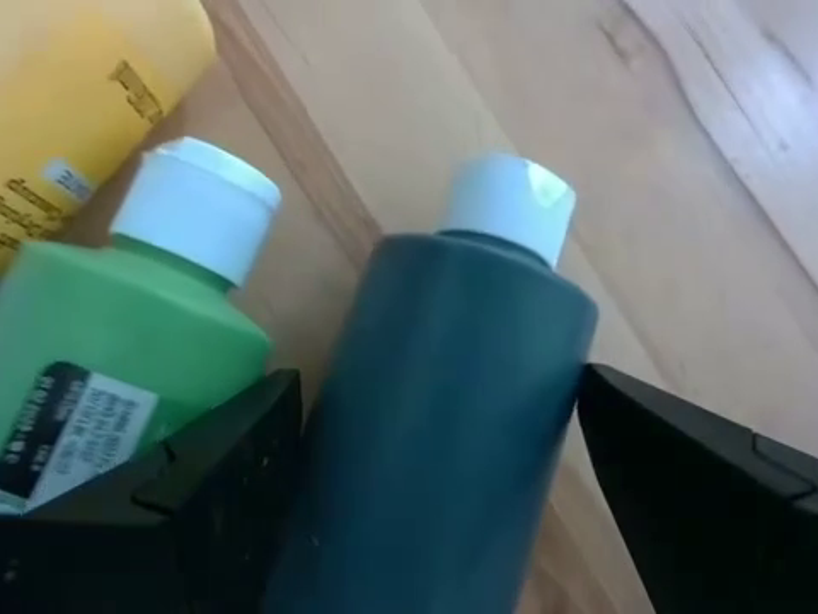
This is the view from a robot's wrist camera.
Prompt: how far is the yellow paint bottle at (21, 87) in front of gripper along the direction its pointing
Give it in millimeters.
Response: 8 millimeters

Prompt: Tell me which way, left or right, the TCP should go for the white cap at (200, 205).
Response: left

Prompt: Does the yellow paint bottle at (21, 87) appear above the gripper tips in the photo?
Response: yes

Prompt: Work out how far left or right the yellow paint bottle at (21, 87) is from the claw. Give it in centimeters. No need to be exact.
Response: 8 centimeters left

